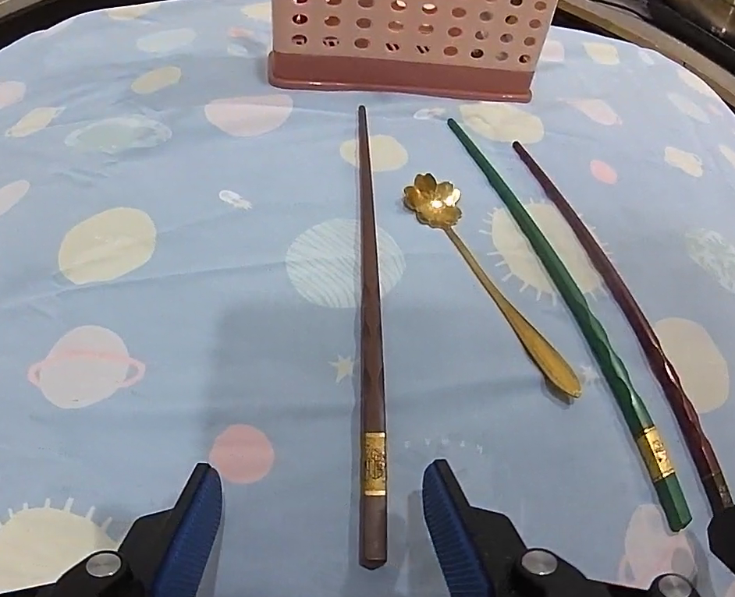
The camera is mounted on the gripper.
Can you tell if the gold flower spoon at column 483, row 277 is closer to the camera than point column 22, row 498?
No

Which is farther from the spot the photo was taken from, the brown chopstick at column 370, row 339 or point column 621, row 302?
It's point column 621, row 302.

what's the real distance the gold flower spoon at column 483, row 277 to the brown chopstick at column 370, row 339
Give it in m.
I'd say 0.06 metres.

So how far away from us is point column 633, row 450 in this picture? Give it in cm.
15 centimetres.

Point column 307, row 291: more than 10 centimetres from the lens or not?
Yes

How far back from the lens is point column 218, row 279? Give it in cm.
18 centimetres.

